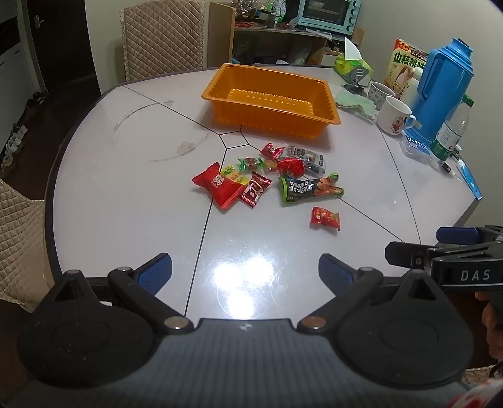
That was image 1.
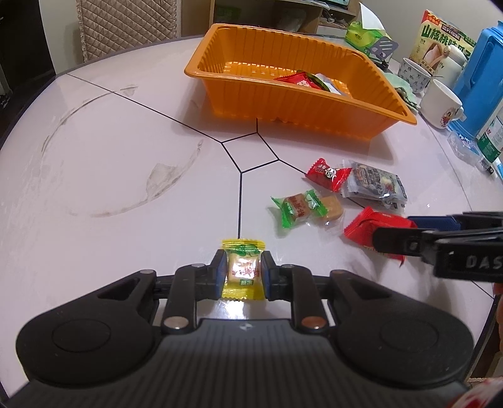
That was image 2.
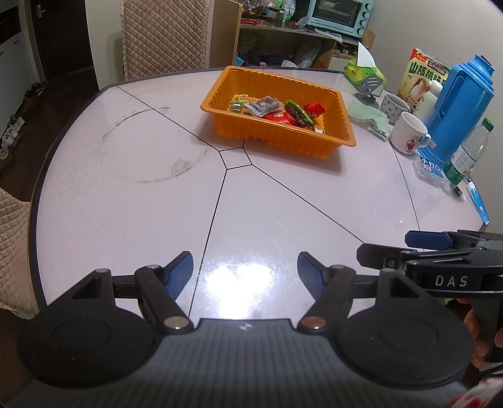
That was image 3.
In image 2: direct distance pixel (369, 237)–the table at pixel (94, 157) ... 28.2 cm
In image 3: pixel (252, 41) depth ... 126.6 cm
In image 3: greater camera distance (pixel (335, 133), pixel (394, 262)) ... Pixel (335, 133)
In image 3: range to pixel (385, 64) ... 107.4 cm
